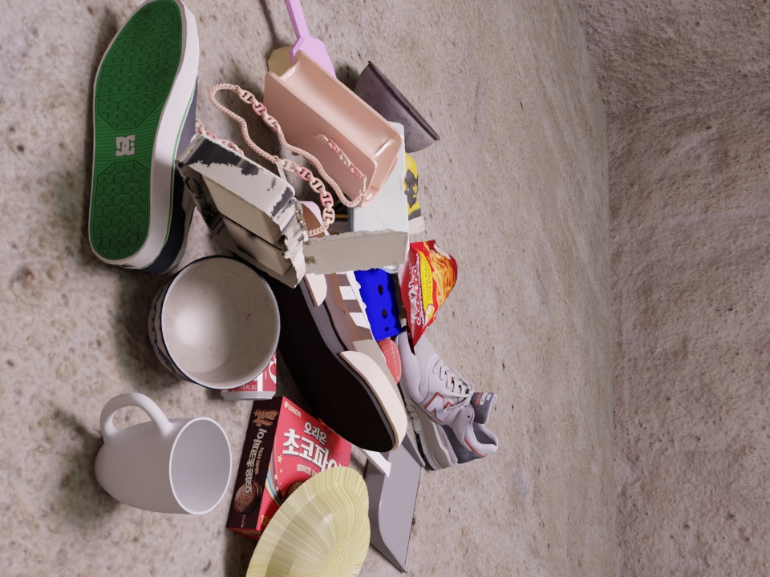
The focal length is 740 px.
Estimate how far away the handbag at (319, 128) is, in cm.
76.8
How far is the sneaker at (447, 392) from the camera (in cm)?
109.0
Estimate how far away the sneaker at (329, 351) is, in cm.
79.4
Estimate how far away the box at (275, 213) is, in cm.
59.1
